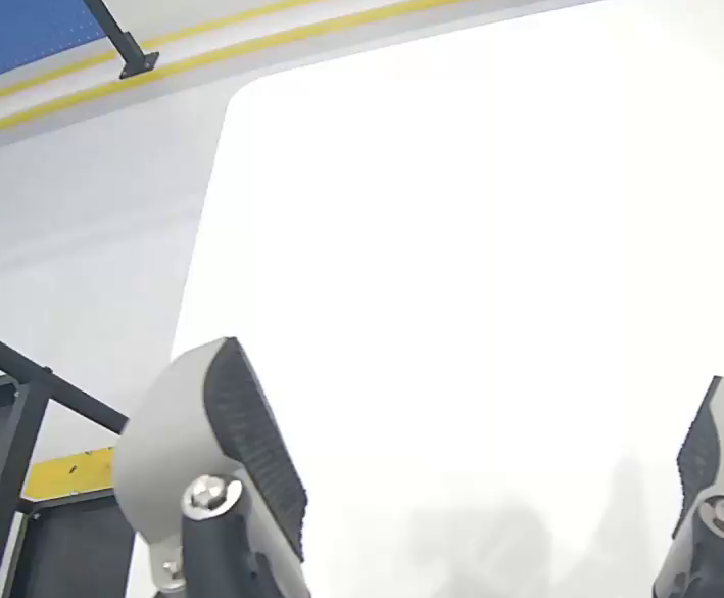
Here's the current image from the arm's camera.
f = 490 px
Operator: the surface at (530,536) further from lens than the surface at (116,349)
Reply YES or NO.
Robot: NO
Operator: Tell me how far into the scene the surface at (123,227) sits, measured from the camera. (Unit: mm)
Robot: 1380 mm
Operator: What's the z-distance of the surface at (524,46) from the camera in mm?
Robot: 359 mm
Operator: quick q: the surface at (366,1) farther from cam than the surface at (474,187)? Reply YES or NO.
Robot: YES
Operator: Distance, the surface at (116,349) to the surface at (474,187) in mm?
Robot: 1040 mm
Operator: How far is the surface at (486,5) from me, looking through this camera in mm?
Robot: 1752 mm
